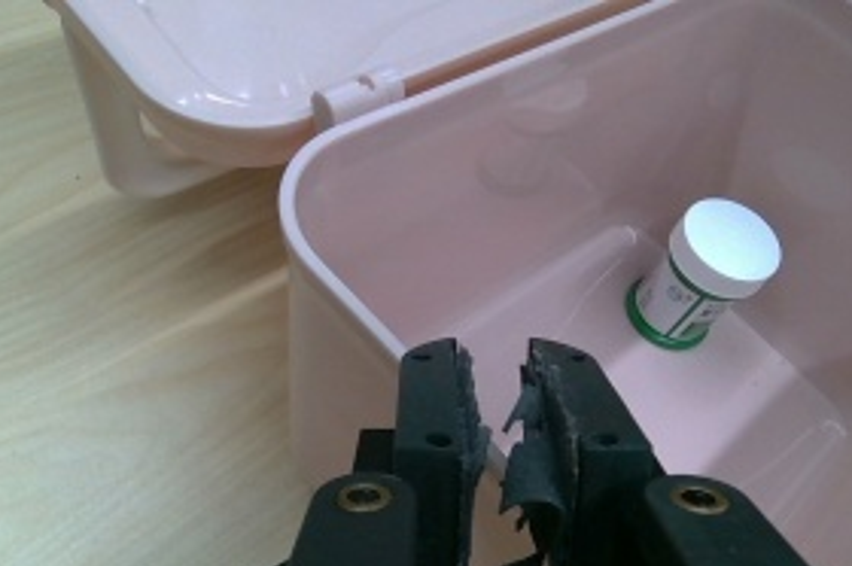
1. If someone blew on the white-topped bottle @ (722, 260) from the side facing away from the middle of the photo, which way would it drift in the image, left or right?
left
2. If you stood where the camera is, facing the same way, which way, left or right, would you turn your head to look straight at the white-topped bottle @ (722, 260)?
right
